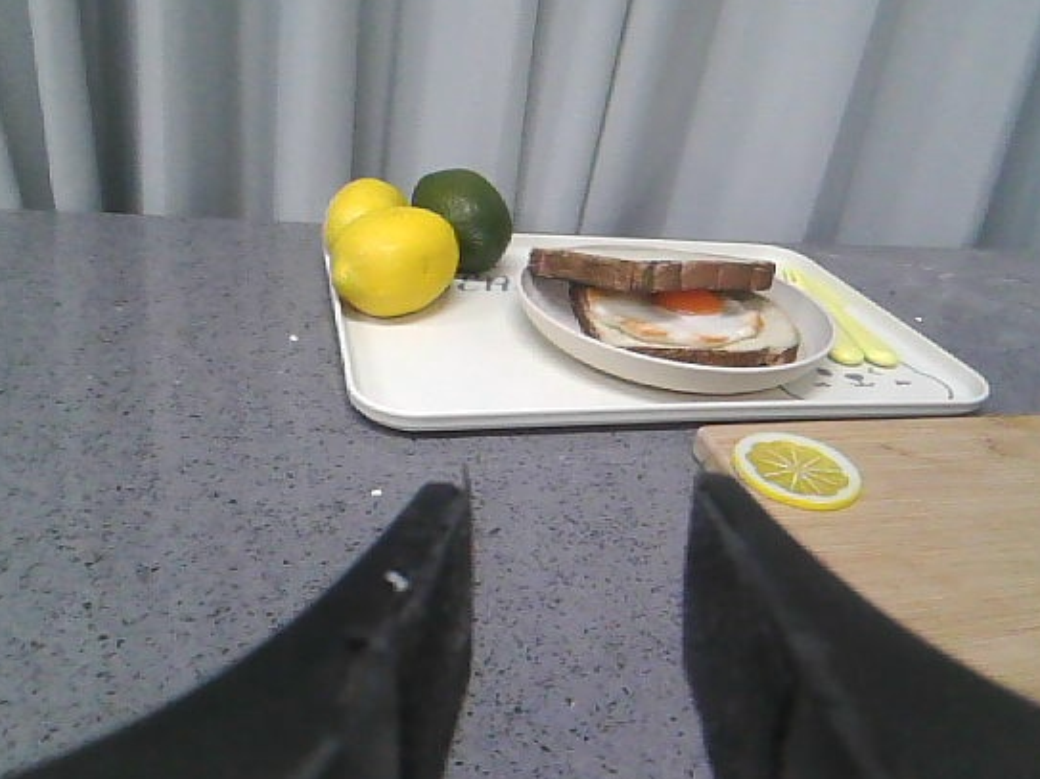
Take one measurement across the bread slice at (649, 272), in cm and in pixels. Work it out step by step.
True span ≈ 15.5 cm
Edge pixels: (528, 266), (773, 280)
Apparent span = √((773 − 528)² + (280 − 266)²) = 245 px
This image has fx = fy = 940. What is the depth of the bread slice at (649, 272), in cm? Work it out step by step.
Distance from the camera = focal length × true span ÷ apparent span = 940 × 15.5 ÷ 245 = 59.5 cm
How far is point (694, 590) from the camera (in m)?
0.112
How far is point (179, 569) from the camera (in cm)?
34.2
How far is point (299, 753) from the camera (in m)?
0.063
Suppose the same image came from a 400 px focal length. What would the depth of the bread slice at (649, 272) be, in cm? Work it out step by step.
Distance from the camera = focal length × true span ÷ apparent span = 400 × 15.5 ÷ 245 = 25.3 cm
